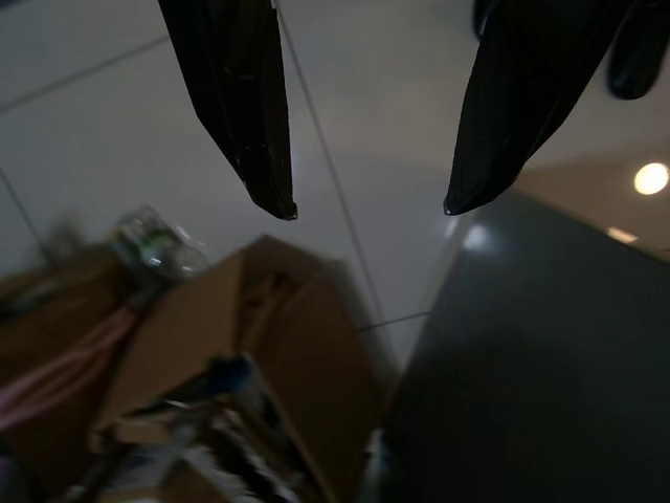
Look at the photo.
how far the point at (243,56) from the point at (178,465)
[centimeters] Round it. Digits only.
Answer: 40
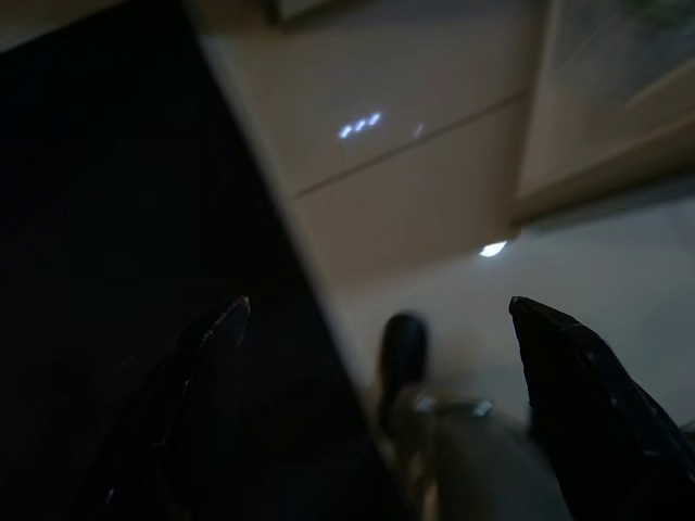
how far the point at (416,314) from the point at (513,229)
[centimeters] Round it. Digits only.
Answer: 19
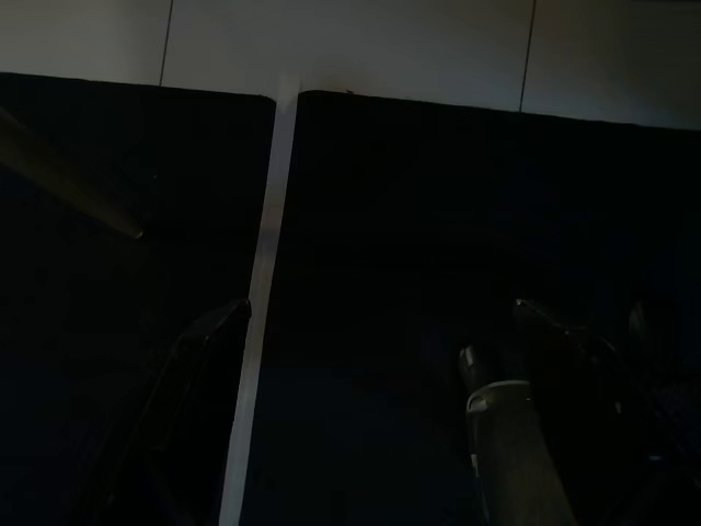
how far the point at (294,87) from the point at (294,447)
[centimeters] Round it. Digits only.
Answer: 53
